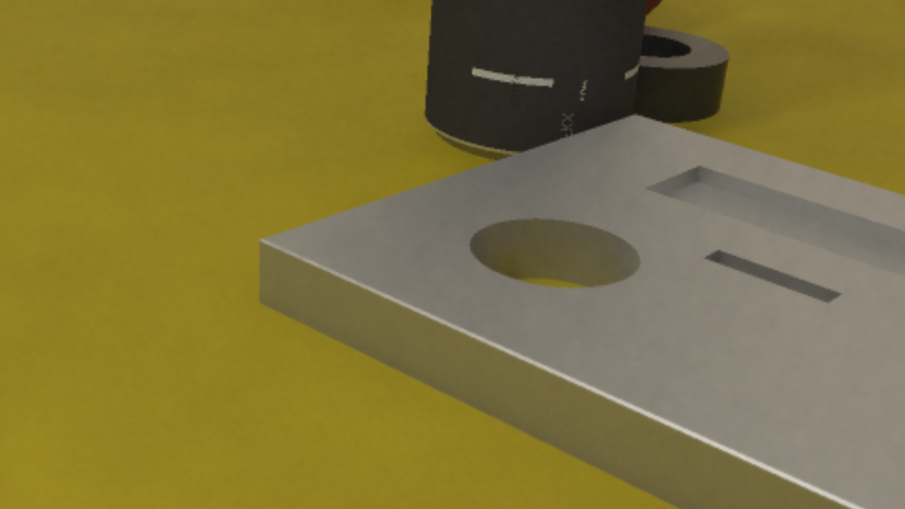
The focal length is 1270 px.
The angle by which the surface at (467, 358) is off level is 90°.
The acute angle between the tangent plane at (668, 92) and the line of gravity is 0°.
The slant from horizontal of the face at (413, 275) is 0°.
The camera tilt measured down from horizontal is 23°.
